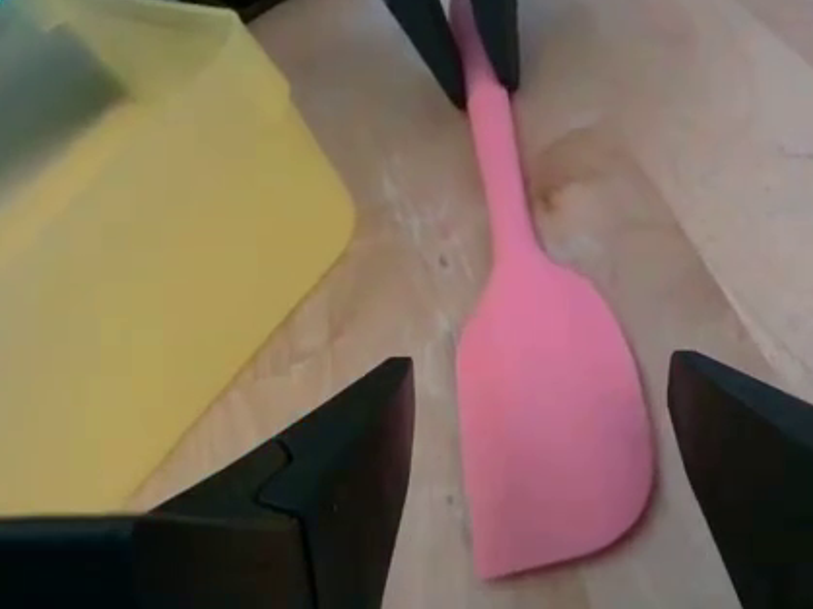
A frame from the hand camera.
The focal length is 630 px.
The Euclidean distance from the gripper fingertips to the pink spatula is 1.5cm.
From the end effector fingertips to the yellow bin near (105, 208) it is 9.6cm.
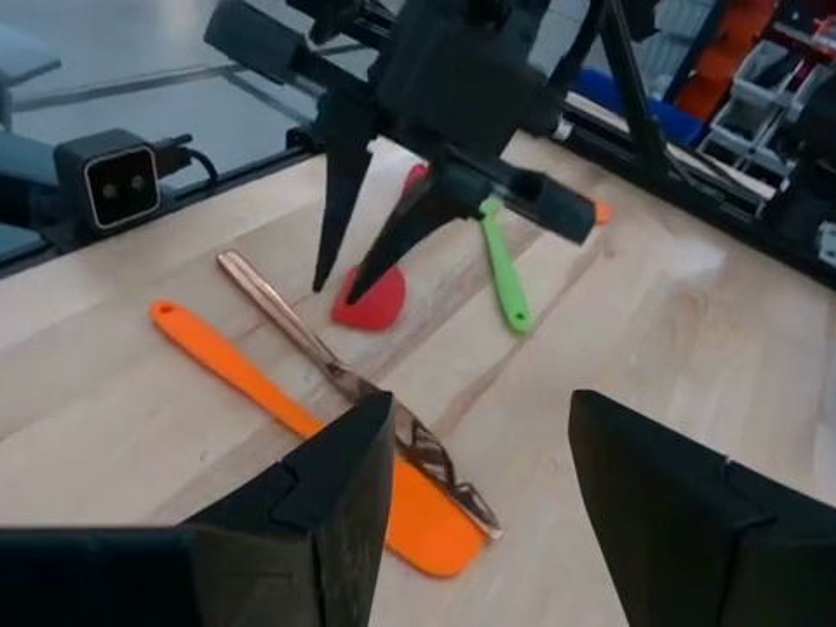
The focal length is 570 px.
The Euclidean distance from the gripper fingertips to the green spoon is 29.8cm.
